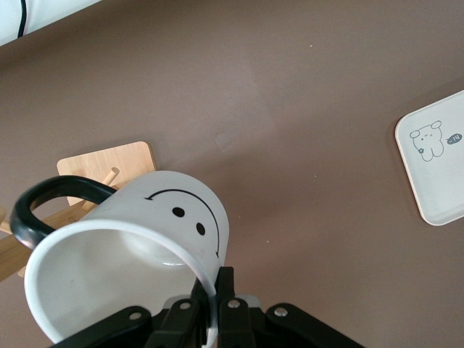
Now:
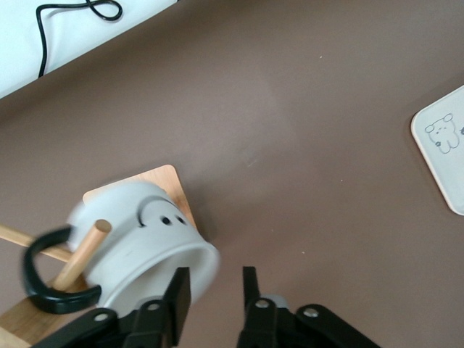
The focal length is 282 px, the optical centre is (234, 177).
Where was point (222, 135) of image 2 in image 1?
[200, 118]
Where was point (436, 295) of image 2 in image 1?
[393, 297]
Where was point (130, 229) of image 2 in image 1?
moved
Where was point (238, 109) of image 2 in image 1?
[218, 93]
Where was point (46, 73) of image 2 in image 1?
[25, 34]
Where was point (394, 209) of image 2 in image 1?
[364, 211]
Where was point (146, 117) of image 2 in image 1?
[124, 90]
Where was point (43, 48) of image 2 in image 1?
[22, 7]
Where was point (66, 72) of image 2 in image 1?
[46, 35]
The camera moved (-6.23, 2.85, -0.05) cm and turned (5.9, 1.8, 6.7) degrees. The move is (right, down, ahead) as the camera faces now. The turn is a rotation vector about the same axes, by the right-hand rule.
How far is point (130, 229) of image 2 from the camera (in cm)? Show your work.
Match in image 1: it moved, so can't triangulate
Depth by eye ≈ 18.0 cm
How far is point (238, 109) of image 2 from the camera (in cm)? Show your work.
Match in image 1: (218, 93)
Lens distortion: small
Without the rotation = (218, 93) rotated by (-5.9, -1.8, -6.7) degrees = (202, 126)
Parallax in x = 202 − 238 = -36 px
Pixels from centre = 202 − 234 = -32 px
Depth = (focal length × move right − pixels from centre × move ahead) ÷ parallax = (282 × (-6.23) − (-32) × (-0.05)) ÷ (-36) = (-1756.86 − 1.6) ÷ (-36) = -1758.46 ÷ (-36) = 48.8 cm
